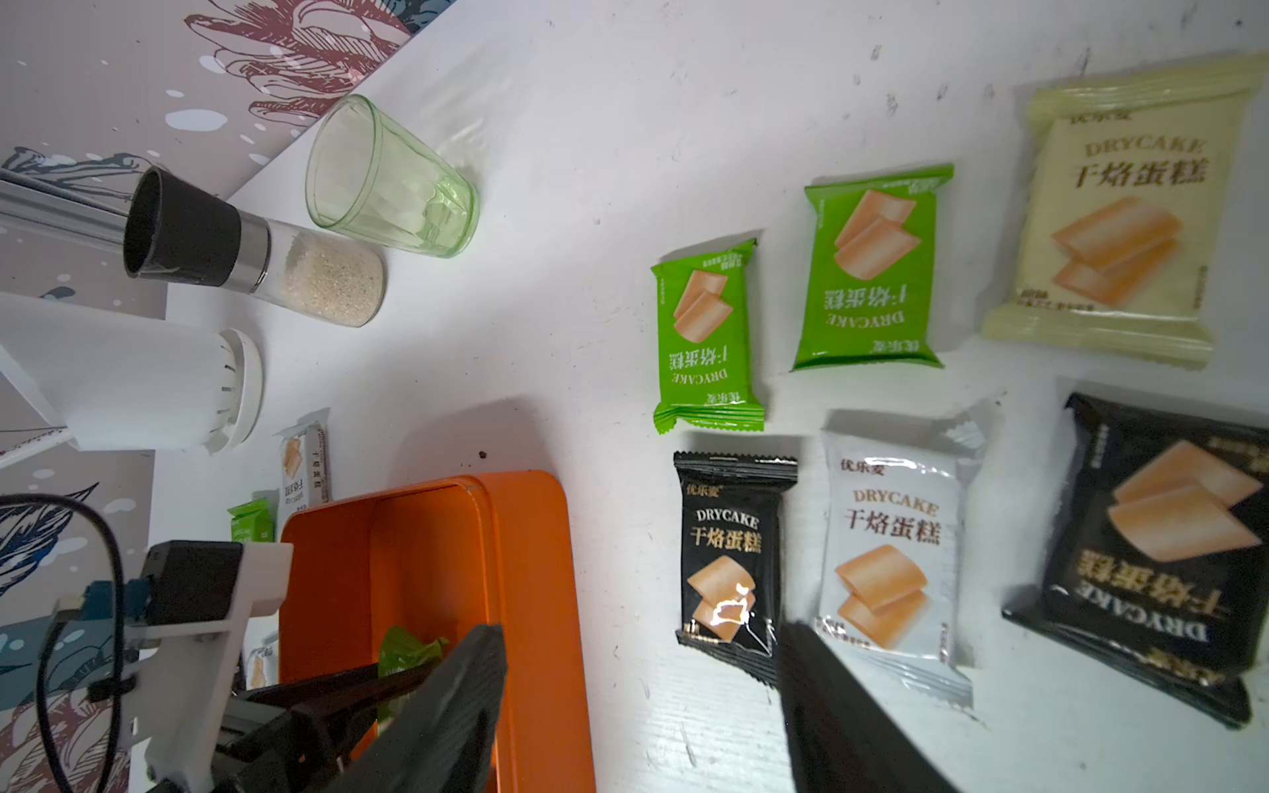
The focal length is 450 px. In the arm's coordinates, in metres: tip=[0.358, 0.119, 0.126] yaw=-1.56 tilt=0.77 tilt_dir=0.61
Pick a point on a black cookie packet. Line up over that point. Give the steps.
Black cookie packet: pixel (733, 488)
Spot straight below the gripper: (754, 561)
Error right in the image ≈ -0.008 m
Error up in the image ≈ 0.027 m
Image right, in the arm's axes = (cos(yaw), sin(yaw)) = (cos(-1.56), sin(-1.56)) = (0.011, -1.000)
Image up, in the arm's axes = (-sin(yaw), cos(yaw)) = (1.000, 0.011)
Move = error right * image right + error up * image up = -0.008 * (0.011, -1.000) + 0.027 * (1.000, 0.011) = (0.027, 0.008) m
Goal = tip + move = (0.358, 0.119) + (0.027, 0.008) = (0.385, 0.127) m
Distance to move = sqrt(0.027^2 + 0.008^2) = 0.028 m
Already lined up (within 0.02 m)? 0.028 >= 0.02, so no
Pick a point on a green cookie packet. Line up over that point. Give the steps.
Green cookie packet: pixel (870, 287)
Spot straight below the gripper: (754, 561)
Error right in the image ≈ 0.049 m
Error up in the image ≈ 0.100 m
Image right, in the arm's axes = (cos(yaw), sin(yaw)) = (cos(-1.56), sin(-1.56)) = (0.011, -1.000)
Image up, in the arm's axes = (-sin(yaw), cos(yaw)) = (1.000, 0.011)
Move = error right * image right + error up * image up = 0.049 * (0.011, -1.000) + 0.100 * (1.000, 0.011) = (0.101, -0.048) m
Goal = tip + move = (0.358, 0.119) + (0.101, -0.048) = (0.459, 0.071) m
Distance to move = sqrt(0.101^2 + (-0.048)^2) = 0.112 m
Already lined up (within 0.02 m)? 0.112 >= 0.02, so no
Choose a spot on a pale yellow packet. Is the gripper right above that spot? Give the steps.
Pale yellow packet: pixel (1134, 139)
Spot straight below the gripper: (754, 561)
Error right in the image ≈ 0.126 m
Error up in the image ≈ 0.134 m
Image right, in the arm's axes = (cos(yaw), sin(yaw)) = (cos(-1.56), sin(-1.56)) = (0.011, -1.000)
Image up, in the arm's axes = (-sin(yaw), cos(yaw)) = (1.000, 0.011)
Move = error right * image right + error up * image up = 0.126 * (0.011, -1.000) + 0.134 * (1.000, 0.011) = (0.135, -0.125) m
Goal = tip + move = (0.358, 0.119) + (0.135, -0.125) = (0.493, -0.006) m
Distance to move = sqrt(0.135^2 + (-0.125)^2) = 0.184 m
Lined up (within 0.02 m)? 0.184 >= 0.02, so no
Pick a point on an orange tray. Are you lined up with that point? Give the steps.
Orange tray: pixel (451, 554)
Spot straight below the gripper: (754, 561)
Error right in the image ≈ -0.197 m
Error up in the image ≈ -0.018 m
Image right, in the arm's axes = (cos(yaw), sin(yaw)) = (cos(-1.56), sin(-1.56)) = (0.011, -1.000)
Image up, in the arm's axes = (-sin(yaw), cos(yaw)) = (1.000, 0.011)
Move = error right * image right + error up * image up = -0.197 * (0.011, -1.000) + (-0.018) * (1.000, 0.011) = (-0.020, 0.197) m
Goal = tip + move = (0.358, 0.119) + (-0.020, 0.197) = (0.338, 0.316) m
Distance to move = sqrt((-0.020)^2 + 0.197^2) = 0.198 m
Lined up (within 0.02 m)? 0.198 >= 0.02, so no
